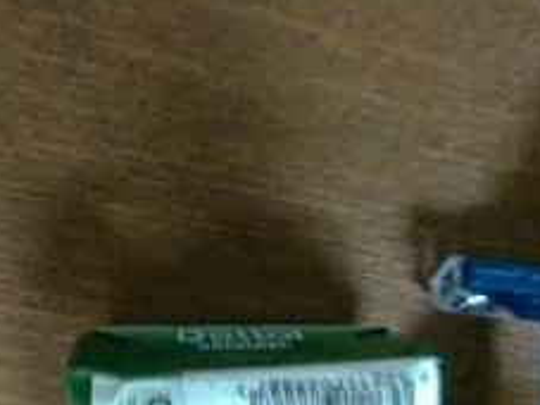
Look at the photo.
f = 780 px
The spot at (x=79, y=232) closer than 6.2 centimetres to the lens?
no
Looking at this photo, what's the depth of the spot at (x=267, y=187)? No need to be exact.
14 centimetres
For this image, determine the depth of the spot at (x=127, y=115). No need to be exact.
13 centimetres
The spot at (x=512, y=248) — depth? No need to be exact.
15 centimetres
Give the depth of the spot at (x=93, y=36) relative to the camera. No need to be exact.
13 centimetres
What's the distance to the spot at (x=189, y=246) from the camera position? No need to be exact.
14 centimetres
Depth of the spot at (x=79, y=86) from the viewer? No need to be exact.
13 centimetres
